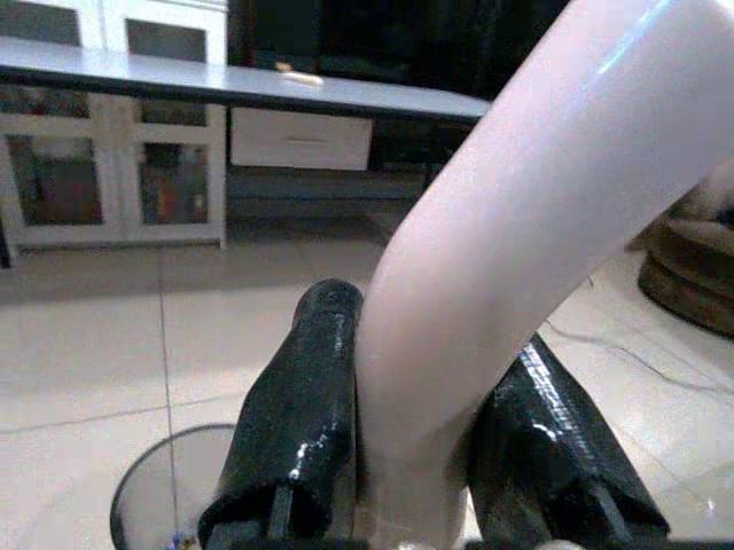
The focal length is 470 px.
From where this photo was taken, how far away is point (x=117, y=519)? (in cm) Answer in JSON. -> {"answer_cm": 51.1}
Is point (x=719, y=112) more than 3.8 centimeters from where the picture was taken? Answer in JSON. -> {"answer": true}
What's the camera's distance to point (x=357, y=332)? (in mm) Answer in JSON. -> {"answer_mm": 66}
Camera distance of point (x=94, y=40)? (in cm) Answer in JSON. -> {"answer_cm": 122.0}
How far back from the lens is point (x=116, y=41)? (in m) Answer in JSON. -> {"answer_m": 1.235}
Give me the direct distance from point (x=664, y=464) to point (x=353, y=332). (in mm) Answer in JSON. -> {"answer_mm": 1186}
